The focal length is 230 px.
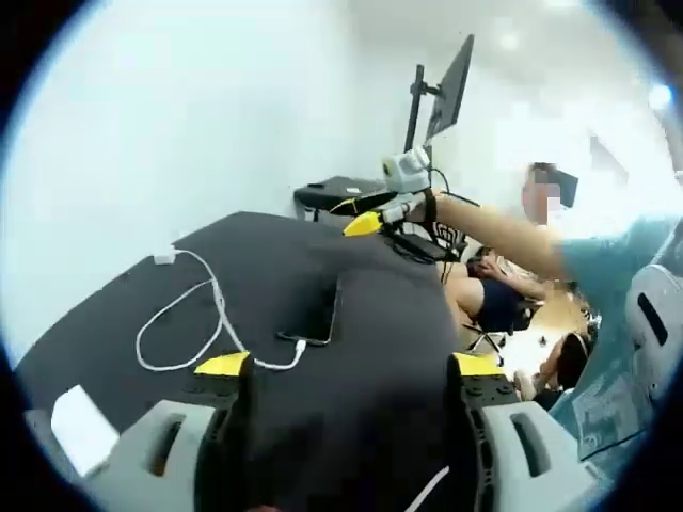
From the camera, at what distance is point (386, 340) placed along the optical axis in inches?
12.50

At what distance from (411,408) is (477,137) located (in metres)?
2.592

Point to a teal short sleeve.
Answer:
(619, 261)

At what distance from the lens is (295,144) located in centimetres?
108.8

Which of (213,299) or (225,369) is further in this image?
(213,299)

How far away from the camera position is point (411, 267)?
0.558 meters

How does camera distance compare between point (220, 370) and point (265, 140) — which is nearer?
point (220, 370)

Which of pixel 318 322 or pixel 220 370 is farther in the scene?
pixel 318 322

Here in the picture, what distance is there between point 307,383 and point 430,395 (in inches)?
6.05

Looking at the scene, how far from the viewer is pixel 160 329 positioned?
0.793 feet

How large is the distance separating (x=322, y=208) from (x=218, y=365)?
1.264 meters

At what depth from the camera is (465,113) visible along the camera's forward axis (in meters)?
1.794

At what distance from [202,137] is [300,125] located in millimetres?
716

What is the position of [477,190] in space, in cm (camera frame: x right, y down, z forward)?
(148.0, -73.6, 214.5)

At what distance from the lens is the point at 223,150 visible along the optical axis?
0.597 metres

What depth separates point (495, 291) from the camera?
1005mm

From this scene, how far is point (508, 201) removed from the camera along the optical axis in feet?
6.889

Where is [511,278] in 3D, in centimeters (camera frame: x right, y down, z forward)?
(95.2, 13.1, 103.3)
